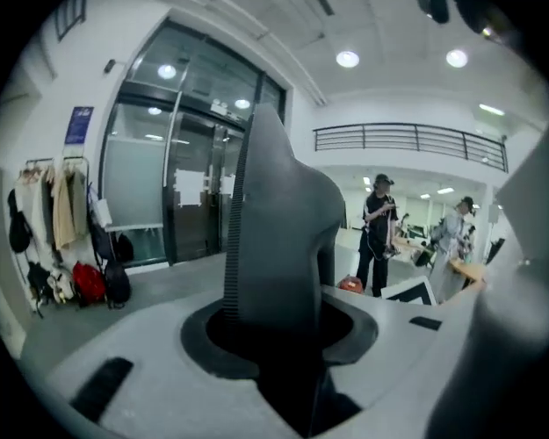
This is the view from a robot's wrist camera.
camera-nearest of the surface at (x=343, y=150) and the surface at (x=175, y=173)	The surface at (x=175, y=173).
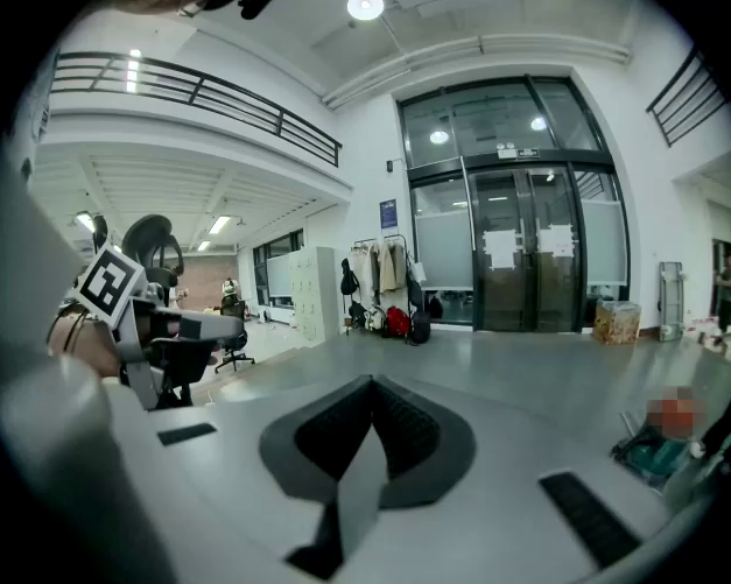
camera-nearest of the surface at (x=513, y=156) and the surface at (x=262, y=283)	The surface at (x=513, y=156).
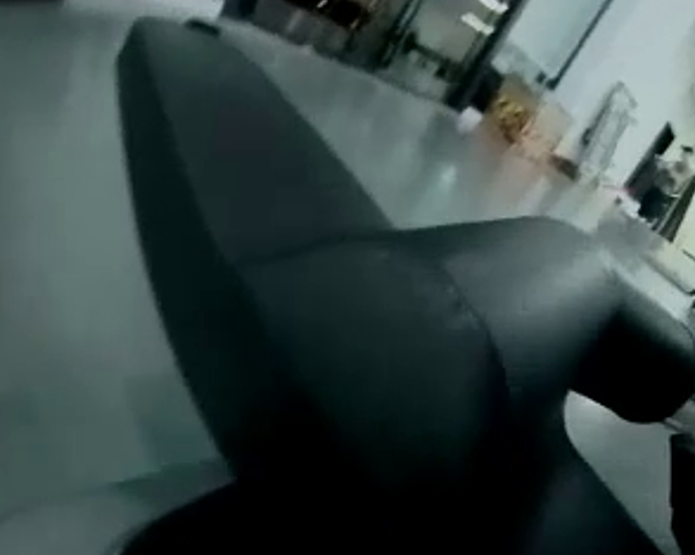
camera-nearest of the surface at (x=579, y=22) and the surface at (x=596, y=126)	The surface at (x=579, y=22).
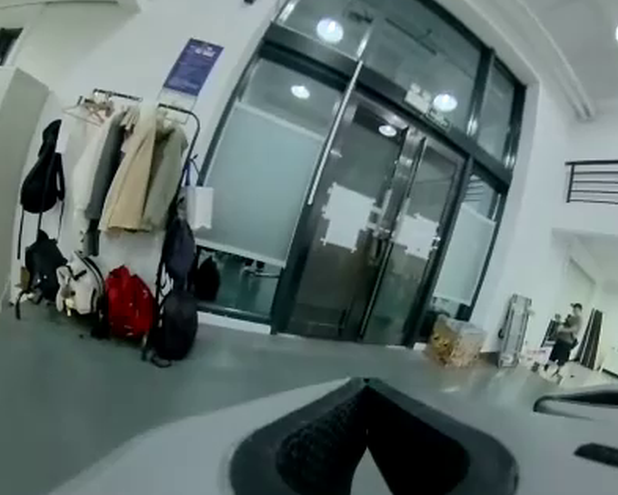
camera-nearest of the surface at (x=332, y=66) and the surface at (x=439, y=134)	The surface at (x=332, y=66).
